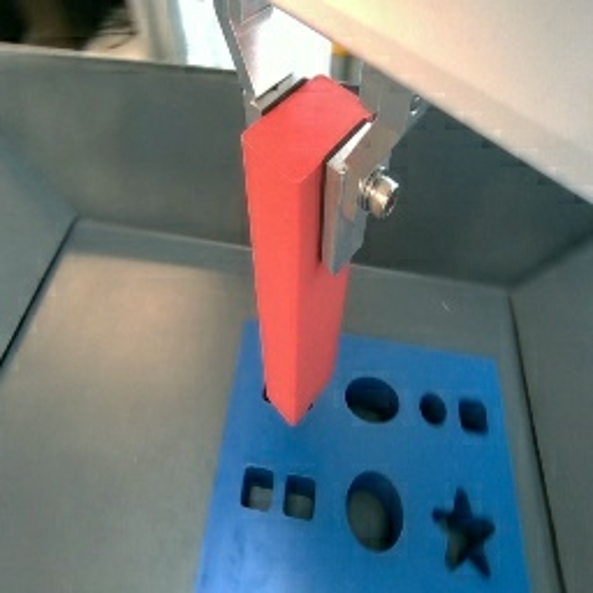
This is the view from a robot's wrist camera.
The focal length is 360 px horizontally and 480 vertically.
Determine whether the surface at (x=151, y=98) is positioned at a distance of less than 70 centimetres from the camera.
(A) No
(B) Yes

(B) Yes

Could you check which is nearer to the camera, the surface at (x=316, y=524) or the surface at (x=158, y=448)?
(A) the surface at (x=158, y=448)
(B) the surface at (x=316, y=524)

(B) the surface at (x=316, y=524)

Judging from the image, how far is the surface at (x=438, y=392) from the surface at (x=158, y=448)?
(A) 50 centimetres
(B) 26 centimetres

(B) 26 centimetres

Which would the camera see as farther away: the surface at (x=438, y=392) or the surface at (x=237, y=557)?
(A) the surface at (x=237, y=557)
(B) the surface at (x=438, y=392)

(B) the surface at (x=438, y=392)

